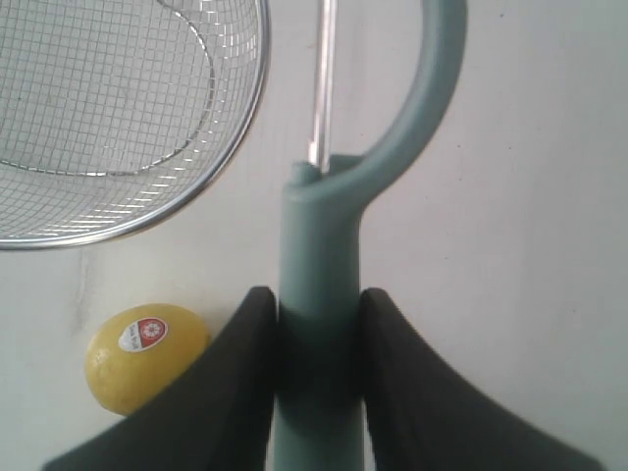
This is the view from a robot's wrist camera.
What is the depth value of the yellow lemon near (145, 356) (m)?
0.232 meters
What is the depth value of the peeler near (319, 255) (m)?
0.107 meters
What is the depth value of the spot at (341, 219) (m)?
0.106 meters
